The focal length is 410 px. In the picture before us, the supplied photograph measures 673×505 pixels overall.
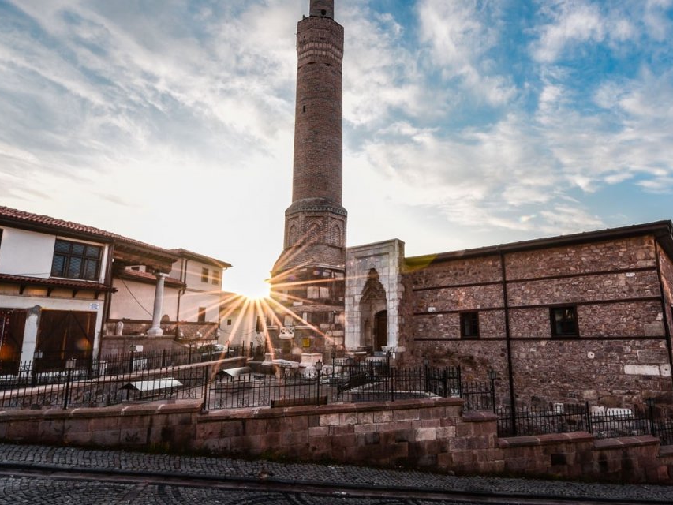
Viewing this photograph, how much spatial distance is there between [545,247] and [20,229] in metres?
18.5

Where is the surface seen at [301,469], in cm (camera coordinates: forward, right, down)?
(816, -61, 424)

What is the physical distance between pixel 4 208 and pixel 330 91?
17.7 meters

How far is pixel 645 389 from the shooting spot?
10950 mm

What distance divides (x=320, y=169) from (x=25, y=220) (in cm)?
1445

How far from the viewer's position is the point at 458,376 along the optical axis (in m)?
9.98

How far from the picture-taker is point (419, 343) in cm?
1666

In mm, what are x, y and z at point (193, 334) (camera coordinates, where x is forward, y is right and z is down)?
(27507, -8773, 5239)

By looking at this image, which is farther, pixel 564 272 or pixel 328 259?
pixel 328 259

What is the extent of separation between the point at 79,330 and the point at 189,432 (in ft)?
35.0

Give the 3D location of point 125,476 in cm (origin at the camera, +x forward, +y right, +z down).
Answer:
(731, -339, 369)

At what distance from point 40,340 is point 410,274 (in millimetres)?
13630

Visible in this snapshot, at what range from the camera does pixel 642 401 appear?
36.0ft

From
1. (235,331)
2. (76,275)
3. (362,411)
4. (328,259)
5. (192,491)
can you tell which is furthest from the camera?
(235,331)

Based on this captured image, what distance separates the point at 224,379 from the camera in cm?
1565

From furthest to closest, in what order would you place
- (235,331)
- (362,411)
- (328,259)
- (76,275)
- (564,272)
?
(235,331) → (328,259) → (76,275) → (564,272) → (362,411)

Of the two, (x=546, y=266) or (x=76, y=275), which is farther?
(x=76, y=275)

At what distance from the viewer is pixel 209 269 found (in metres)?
34.2

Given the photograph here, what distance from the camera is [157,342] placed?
2037cm

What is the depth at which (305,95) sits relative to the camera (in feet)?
88.2

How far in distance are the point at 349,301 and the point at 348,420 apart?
10207mm

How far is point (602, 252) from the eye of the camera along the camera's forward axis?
12207 mm

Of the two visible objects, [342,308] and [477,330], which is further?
[342,308]
